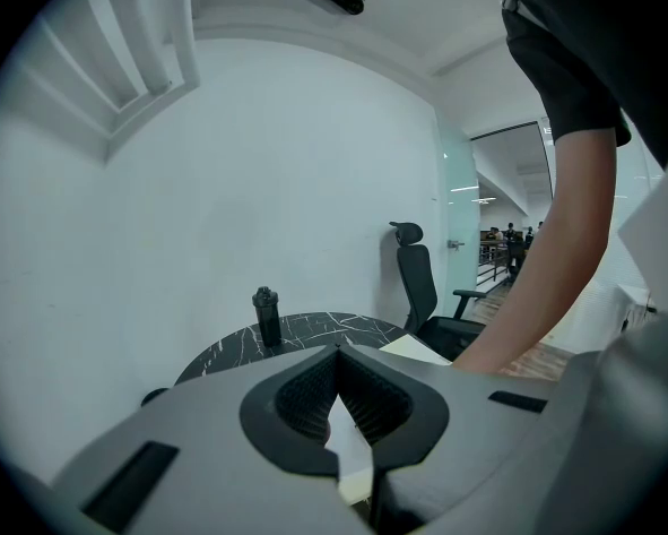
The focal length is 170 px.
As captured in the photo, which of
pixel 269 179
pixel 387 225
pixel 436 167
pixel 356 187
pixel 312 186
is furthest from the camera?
pixel 436 167

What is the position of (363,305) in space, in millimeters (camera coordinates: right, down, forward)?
(213, 281, 1215)

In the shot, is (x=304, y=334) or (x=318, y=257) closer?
(x=304, y=334)

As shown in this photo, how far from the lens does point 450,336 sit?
0.893 m

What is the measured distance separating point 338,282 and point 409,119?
1.622 metres

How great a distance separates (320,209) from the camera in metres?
0.984

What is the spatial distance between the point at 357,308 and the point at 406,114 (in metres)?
1.772

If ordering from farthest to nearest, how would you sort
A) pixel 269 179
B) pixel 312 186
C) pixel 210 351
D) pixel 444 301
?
pixel 444 301, pixel 312 186, pixel 269 179, pixel 210 351

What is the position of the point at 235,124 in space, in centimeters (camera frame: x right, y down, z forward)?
(-55.1, -78.8, 70.5)

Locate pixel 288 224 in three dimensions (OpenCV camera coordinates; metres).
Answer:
(-0.253, -0.240, 0.921)

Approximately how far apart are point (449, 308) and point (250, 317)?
2.012m

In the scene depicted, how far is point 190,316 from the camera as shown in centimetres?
75.8

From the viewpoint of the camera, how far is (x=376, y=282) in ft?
4.071

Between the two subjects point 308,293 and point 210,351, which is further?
point 308,293

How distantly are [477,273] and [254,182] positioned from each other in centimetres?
280.1

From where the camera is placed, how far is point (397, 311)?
137.8cm

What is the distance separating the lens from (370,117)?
3.386 feet

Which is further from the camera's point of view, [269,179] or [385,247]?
[385,247]

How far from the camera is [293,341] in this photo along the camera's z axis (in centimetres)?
62.3

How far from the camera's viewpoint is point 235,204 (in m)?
0.789

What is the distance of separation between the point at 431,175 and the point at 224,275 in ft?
6.068

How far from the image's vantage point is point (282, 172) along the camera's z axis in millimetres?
860

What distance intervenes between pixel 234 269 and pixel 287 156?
2.279ft
